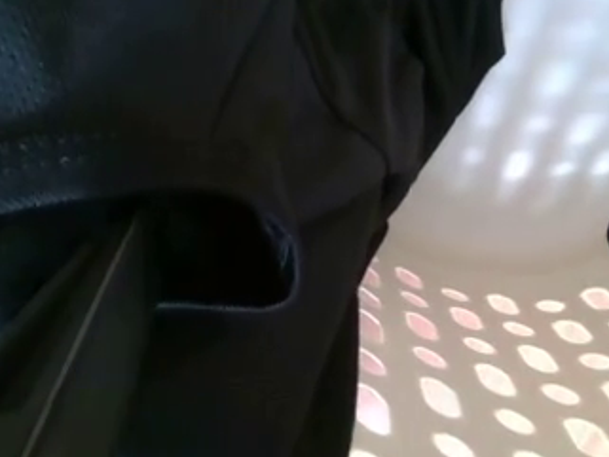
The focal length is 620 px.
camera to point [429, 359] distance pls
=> ~11 inches
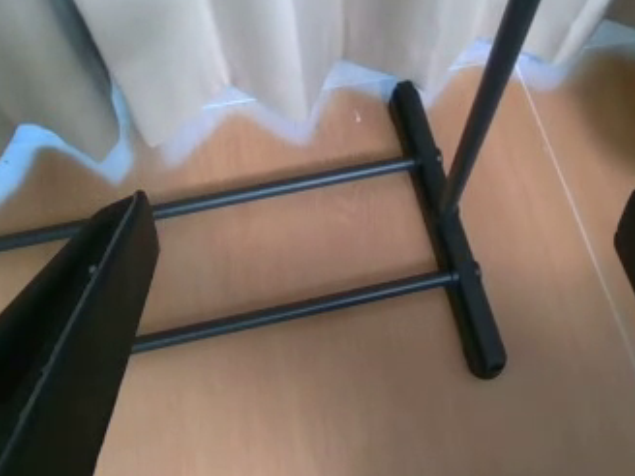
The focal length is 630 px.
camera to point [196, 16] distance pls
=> ~28 inches
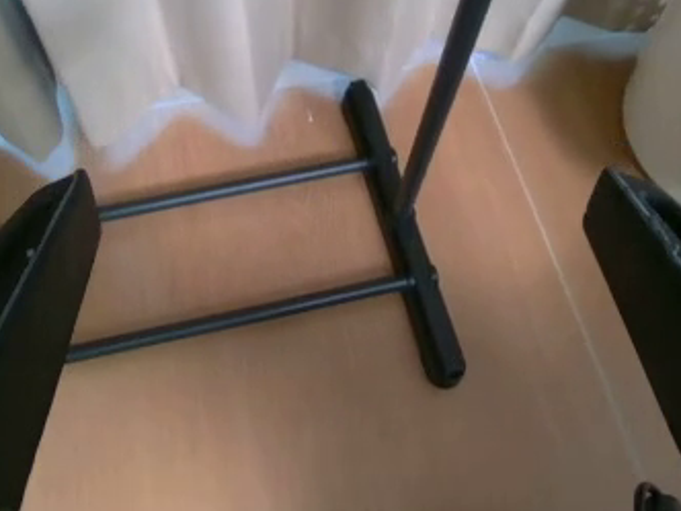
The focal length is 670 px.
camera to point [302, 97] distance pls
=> ~36 inches
